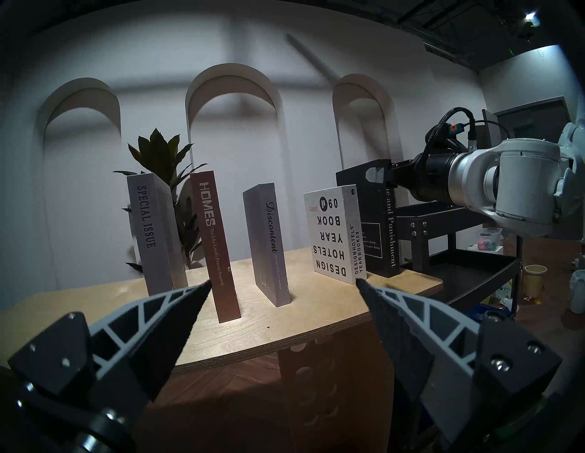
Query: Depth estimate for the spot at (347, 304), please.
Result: Looks like 0.401 metres.
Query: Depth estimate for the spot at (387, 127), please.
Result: Looks like 2.372 metres.
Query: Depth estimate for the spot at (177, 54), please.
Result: Looks like 1.550 metres.
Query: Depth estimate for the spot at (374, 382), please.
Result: Looks like 0.550 metres.
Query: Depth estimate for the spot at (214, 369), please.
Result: Looks like 1.302 metres.
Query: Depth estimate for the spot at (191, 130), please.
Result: Looks like 1.794 metres.
